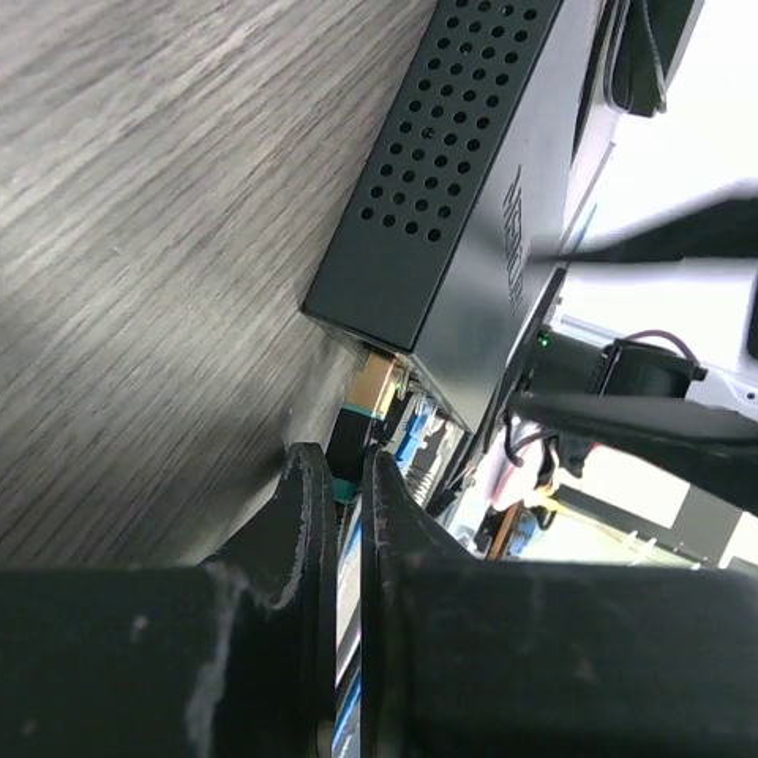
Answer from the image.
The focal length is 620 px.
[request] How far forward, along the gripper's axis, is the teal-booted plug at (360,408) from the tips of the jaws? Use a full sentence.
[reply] Looking down the gripper's axis, the fingertips are behind the teal-booted plug at (360,408) by 0.6 centimetres.
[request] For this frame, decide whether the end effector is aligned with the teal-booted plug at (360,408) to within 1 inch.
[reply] yes
